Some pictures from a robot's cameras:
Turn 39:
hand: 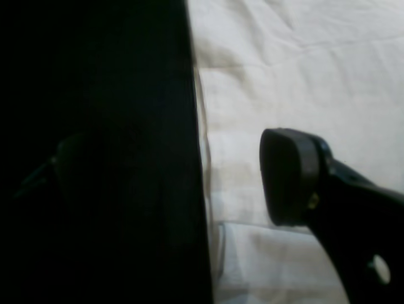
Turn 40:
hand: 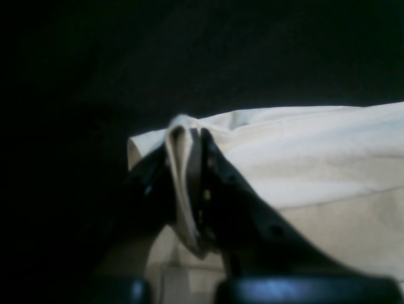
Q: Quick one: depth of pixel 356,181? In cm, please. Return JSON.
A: {"answer_cm": 15.4}
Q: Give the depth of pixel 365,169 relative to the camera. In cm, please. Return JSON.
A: {"answer_cm": 15.3}
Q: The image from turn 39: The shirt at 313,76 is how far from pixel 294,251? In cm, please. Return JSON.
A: {"answer_cm": 13.8}
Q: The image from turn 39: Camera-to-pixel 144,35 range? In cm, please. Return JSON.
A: {"answer_cm": 19.5}
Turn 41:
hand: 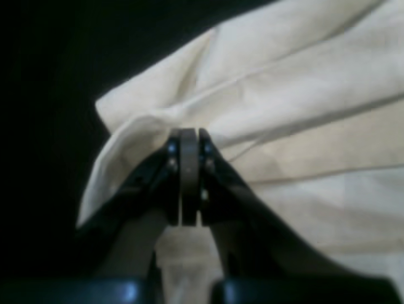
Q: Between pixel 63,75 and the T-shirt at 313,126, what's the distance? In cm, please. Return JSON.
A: {"answer_cm": 18.1}
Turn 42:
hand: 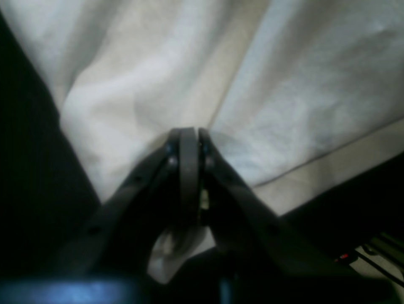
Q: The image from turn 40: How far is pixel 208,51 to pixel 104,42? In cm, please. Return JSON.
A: {"answer_cm": 7.2}
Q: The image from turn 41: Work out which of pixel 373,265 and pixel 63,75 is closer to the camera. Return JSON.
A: {"answer": "pixel 373,265"}
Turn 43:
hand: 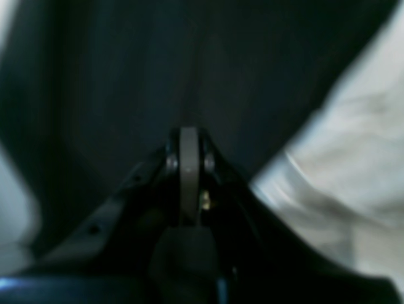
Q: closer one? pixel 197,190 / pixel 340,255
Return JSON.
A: {"answer": "pixel 197,190"}
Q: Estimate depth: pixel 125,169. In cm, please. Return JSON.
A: {"answer_cm": 24.1}
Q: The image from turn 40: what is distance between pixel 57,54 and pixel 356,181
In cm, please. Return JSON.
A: {"answer_cm": 21.6}
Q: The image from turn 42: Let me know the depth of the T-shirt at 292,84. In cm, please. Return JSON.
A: {"answer_cm": 13.0}
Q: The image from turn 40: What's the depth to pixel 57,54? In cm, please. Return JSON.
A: {"answer_cm": 15.0}
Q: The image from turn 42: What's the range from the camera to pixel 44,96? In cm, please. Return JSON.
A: {"answer_cm": 13.9}
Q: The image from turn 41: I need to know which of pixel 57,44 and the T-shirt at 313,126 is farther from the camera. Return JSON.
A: {"answer": "pixel 57,44"}
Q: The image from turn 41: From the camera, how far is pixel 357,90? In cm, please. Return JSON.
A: {"answer_cm": 13.1}
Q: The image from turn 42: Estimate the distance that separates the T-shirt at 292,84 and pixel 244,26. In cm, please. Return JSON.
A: {"answer_cm": 4.1}
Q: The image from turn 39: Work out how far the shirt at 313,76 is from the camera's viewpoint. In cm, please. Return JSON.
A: {"answer_cm": 19.0}
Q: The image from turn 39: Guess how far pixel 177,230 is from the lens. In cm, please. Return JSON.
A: {"answer_cm": 17.4}
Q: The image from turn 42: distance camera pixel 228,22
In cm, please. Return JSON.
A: {"answer_cm": 12.6}
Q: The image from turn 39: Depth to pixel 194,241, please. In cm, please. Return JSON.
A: {"answer_cm": 17.6}
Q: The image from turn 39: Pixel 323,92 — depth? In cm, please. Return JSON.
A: {"answer_cm": 18.9}
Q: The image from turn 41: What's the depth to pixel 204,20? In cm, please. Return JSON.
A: {"answer_cm": 14.7}
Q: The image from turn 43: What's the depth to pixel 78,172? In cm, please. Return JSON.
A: {"answer_cm": 28.2}
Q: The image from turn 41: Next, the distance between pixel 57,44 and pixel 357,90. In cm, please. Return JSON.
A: {"answer_cm": 20.7}
